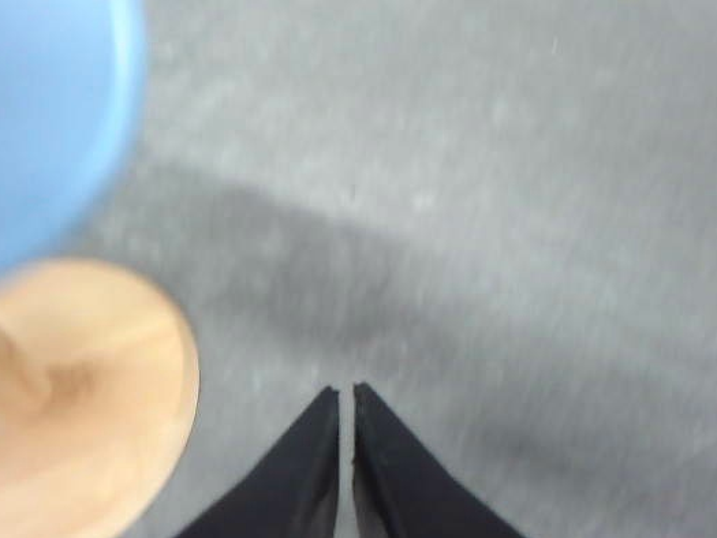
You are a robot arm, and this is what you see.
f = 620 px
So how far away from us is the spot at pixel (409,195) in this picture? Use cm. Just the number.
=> 35.3
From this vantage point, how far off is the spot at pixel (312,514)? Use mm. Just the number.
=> 82
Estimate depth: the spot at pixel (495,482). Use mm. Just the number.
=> 261
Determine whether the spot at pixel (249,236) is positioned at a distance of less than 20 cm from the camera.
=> no
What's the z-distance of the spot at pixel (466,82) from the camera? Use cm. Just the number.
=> 40.8
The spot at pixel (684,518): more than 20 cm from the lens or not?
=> yes
